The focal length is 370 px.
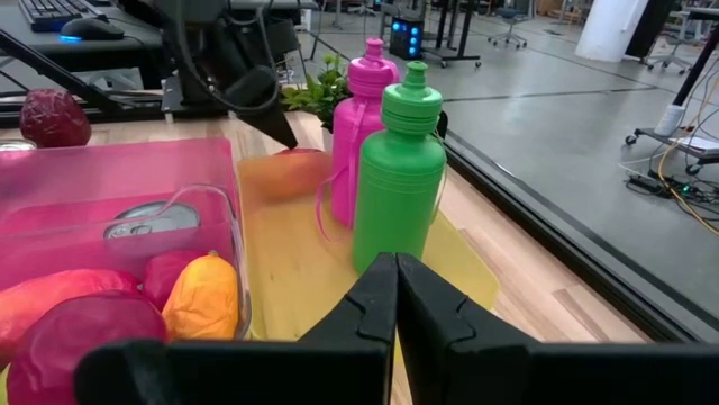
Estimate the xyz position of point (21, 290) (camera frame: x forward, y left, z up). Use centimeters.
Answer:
(23.4, 21.9, -5.6)

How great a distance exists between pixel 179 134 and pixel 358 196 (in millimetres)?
419

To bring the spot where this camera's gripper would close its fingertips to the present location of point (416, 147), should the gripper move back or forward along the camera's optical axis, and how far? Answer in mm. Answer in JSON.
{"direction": "forward", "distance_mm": 184}

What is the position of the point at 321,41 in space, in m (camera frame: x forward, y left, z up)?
(5.011, 0.523, 2.239)

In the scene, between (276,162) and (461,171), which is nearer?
(276,162)

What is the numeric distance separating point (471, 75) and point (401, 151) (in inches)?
183.98

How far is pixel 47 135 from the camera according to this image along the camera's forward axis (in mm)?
489

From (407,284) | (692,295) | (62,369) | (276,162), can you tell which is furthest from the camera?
(692,295)

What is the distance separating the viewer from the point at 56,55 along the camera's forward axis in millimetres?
790

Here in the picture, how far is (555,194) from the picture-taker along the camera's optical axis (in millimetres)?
2290

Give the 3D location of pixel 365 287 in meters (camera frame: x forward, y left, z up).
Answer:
(0.079, -0.001, -0.018)

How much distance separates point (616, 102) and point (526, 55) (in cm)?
188.9

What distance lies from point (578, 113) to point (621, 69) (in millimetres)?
2377

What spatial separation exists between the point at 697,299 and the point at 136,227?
7.047 feet

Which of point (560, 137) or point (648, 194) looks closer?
point (648, 194)

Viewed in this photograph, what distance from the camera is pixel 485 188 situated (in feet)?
1.696

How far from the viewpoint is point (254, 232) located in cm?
41.2

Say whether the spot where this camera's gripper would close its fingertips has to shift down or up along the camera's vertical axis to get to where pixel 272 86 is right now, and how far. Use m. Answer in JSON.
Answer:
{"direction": "up", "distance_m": 0.141}

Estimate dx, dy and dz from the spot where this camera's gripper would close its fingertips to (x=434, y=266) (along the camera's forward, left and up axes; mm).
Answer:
(267, -66, -46)

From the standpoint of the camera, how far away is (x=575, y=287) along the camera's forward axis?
0.378m

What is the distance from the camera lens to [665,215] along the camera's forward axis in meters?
2.153

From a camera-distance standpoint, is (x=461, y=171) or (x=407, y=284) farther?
(x=461, y=171)

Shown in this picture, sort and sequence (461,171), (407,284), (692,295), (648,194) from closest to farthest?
(407,284)
(461,171)
(692,295)
(648,194)

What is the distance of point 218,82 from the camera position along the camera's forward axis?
41.0 centimetres

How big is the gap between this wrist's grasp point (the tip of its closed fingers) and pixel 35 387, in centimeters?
16.0

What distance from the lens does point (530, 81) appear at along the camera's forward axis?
4443 mm

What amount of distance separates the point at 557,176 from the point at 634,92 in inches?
115.20
